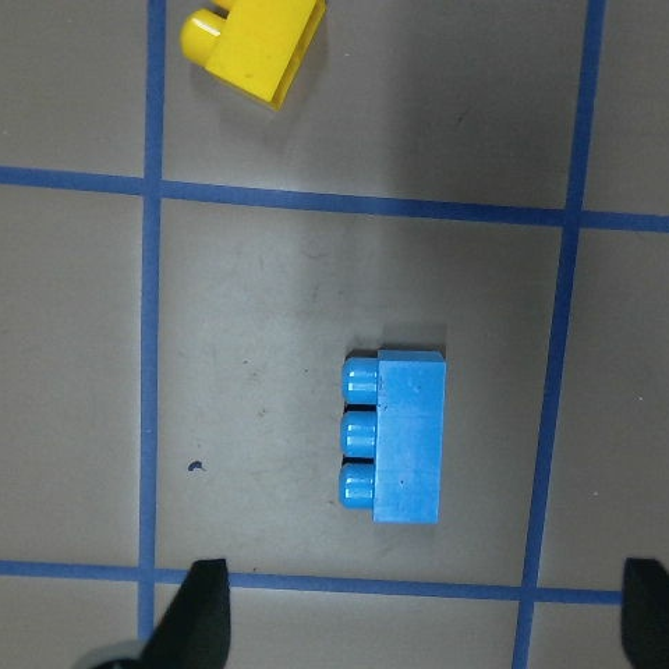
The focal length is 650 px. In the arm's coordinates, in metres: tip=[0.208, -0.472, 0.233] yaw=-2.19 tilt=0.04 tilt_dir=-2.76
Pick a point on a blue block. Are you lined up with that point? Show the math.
Blue block: pixel (393, 431)
Spot straight below the gripper: (391, 392)
Error right in the picture ≈ 0.000 m
Error up in the picture ≈ -0.023 m
Picture right, in the arm's axes = (cos(yaw), sin(yaw)) = (cos(-2.19), sin(-2.19)) = (-0.580, -0.814)
Picture up, in the arm's axes = (-sin(yaw), cos(yaw)) = (0.814, -0.580)
Move = error right × picture right + error up × picture up = 0.000 × (-0.580, -0.814) + (-0.023) × (0.814, -0.580) = (-0.019, 0.013) m
Target = tip + move = (0.208, -0.472) + (-0.019, 0.013) = (0.189, -0.459) m
Length of the move = √((-0.019)² + 0.013²) = 0.023 m
Lined up (within 0.02 m)? 0.023 ≥ 0.02, so no
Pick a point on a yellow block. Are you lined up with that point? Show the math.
Yellow block: pixel (254, 49)
Spot straight below the gripper: (391, 392)
Error right in the picture ≈ -0.065 m
Error up in the picture ≈ 0.178 m
Picture right, in the arm's axes = (cos(yaw), sin(yaw)) = (cos(-2.19), sin(-2.19)) = (-0.580, -0.814)
Picture up, in the arm's axes = (-sin(yaw), cos(yaw)) = (0.814, -0.580)
Move = error right × picture right + error up × picture up = -0.065 × (-0.580, -0.814) + 0.178 × (0.814, -0.580) = (0.183, -0.050) m
Target = tip + move = (0.208, -0.472) + (0.183, -0.050) = (0.391, -0.522) m
Length of the move = √(0.183² + (-0.050)²) = 0.190 m
Lined up (within 0.02 m)? 0.190 ≥ 0.02, so no
